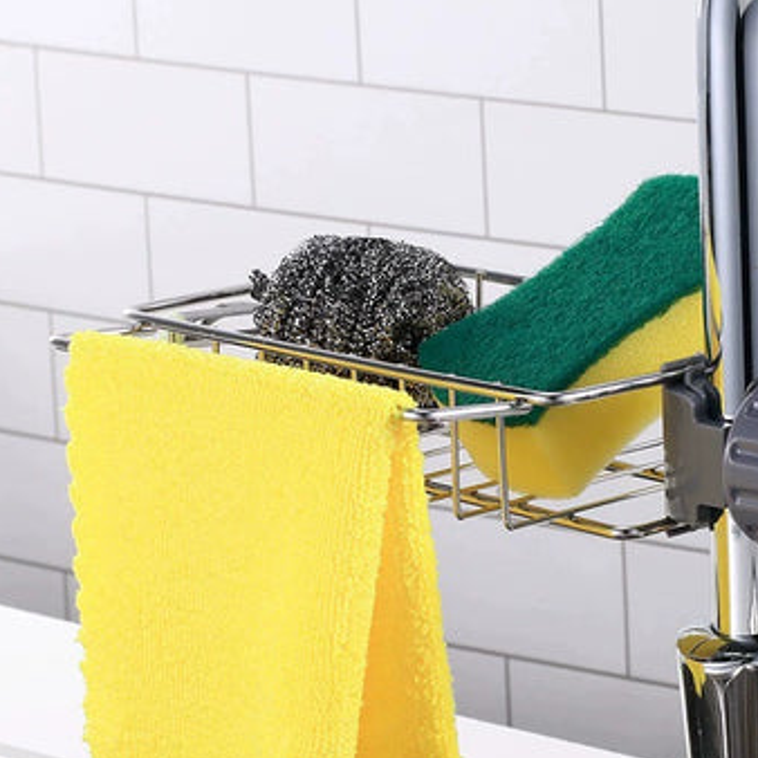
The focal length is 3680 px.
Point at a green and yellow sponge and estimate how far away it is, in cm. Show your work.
Location: (586, 337)
Edge pixels: (478, 467), (698, 185)
Size in pixels = sqrt((698 - 478)**2 + (467 - 185)**2) = 358 px
True size ~ 11.4 cm
Depth = focal length * true size / size in pixels = 3680 * 11.4 / 358 = 117.2 cm
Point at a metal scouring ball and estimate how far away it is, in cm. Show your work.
Location: (359, 299)
Edge pixels: (252, 294), (472, 308)
Size in pixels = sqrt((472 - 252)**2 + (308 - 294)**2) = 220 px
True size ~ 7.2 cm
Depth = focal length * true size / size in pixels = 3680 * 7.2 / 220 = 120.4 cm
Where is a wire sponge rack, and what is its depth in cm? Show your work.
Location: (463, 402)
Edge pixels: (66, 335), (678, 530)
Size in pixels = sqrt((678 - 66)**2 + (530 - 335)**2) = 642 px
True size ~ 21.0 cm
Depth = focal length * true size / size in pixels = 3680 * 21.0 / 642 = 120.4 cm
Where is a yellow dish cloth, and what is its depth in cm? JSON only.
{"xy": [256, 593], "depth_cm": 124.2}
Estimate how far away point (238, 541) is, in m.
1.24
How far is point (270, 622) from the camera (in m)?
1.23
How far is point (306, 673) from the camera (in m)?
1.19
